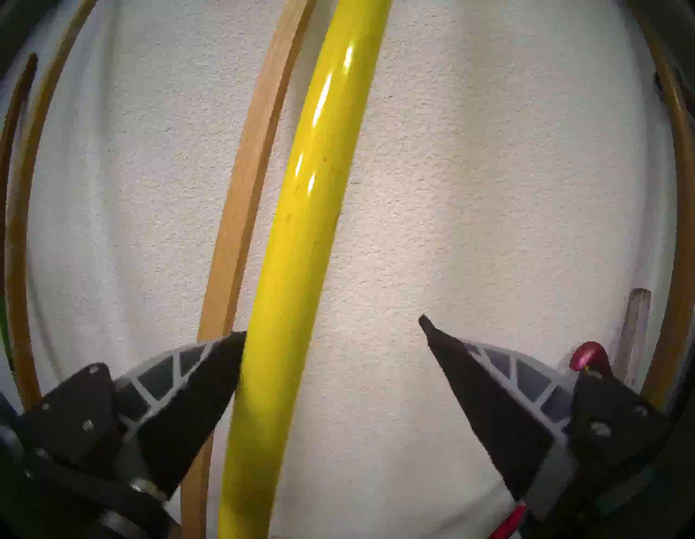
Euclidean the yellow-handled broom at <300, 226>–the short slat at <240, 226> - 12.8 cm
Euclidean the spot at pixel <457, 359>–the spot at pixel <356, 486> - 32.2 cm
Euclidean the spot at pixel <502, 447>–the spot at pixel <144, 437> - 9.3 cm
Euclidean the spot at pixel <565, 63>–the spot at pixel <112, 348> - 61.8 cm
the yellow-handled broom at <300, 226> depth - 8.0 cm
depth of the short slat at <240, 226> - 19.1 cm
